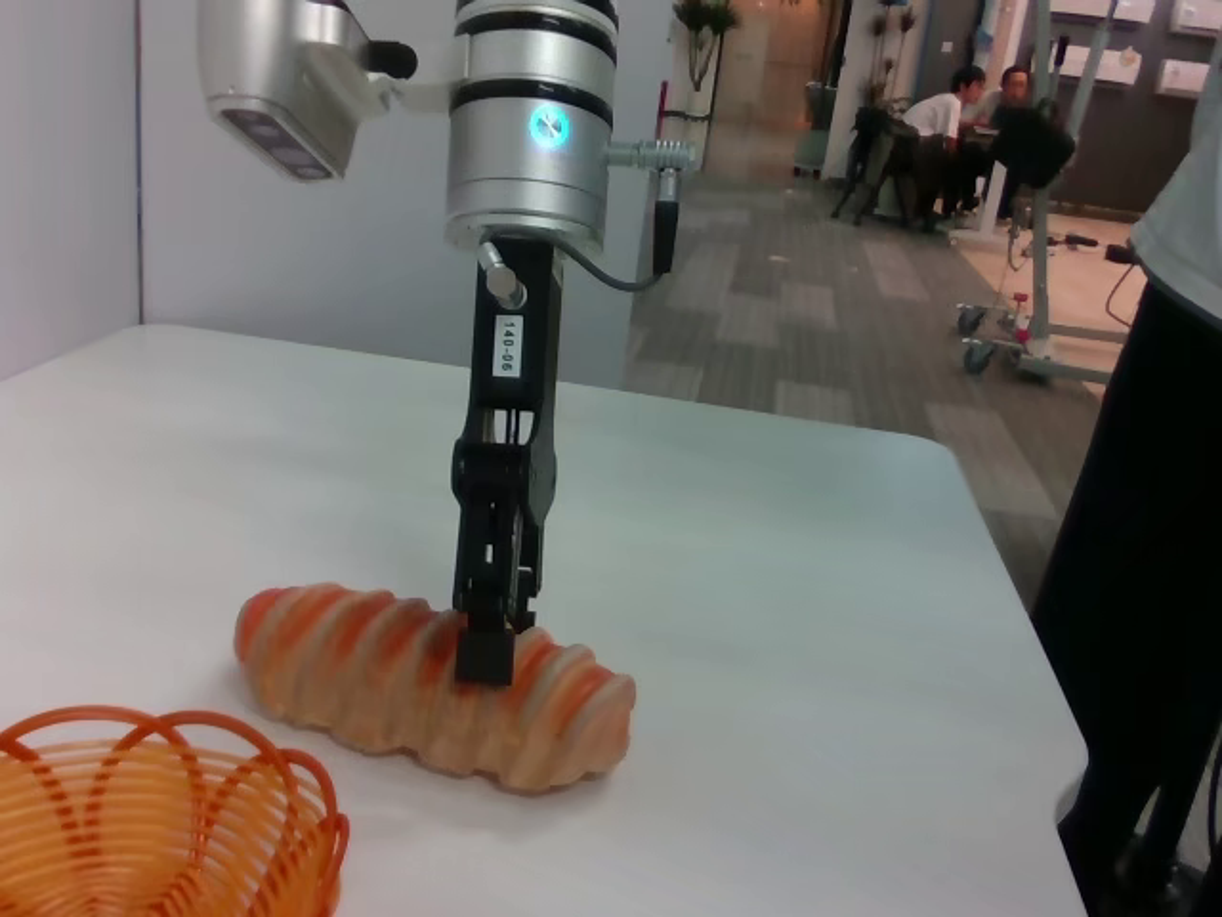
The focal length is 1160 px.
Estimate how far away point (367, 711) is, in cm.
38.3
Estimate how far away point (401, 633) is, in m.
0.395
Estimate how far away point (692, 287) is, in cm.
390.9
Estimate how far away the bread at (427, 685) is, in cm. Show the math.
Actual size ≈ 14.0 cm
Endpoints: (235, 637), (628, 736)
Apparent size = √((628 − 235)² + (736 − 637)²) = 405 px
Depth = focal length × actual size ÷ apparent size = 1160 × 14.0 ÷ 405 = 40.1 cm
